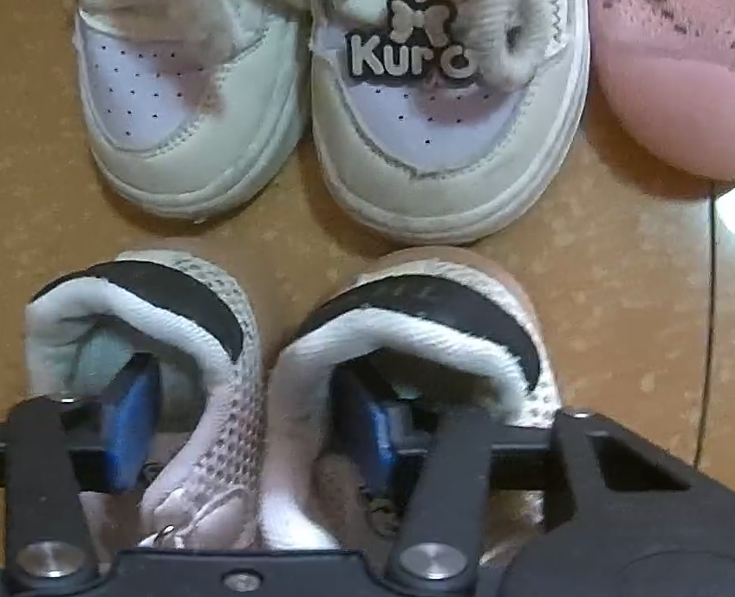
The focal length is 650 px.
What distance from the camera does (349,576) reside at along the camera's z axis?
0.059 m

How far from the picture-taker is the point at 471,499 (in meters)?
0.073

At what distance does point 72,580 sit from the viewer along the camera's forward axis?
0.169 ft

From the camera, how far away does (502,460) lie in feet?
0.312

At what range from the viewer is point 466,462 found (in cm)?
8.5

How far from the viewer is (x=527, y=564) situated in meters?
0.059

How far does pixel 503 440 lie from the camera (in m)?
0.095

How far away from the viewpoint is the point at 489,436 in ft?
0.309
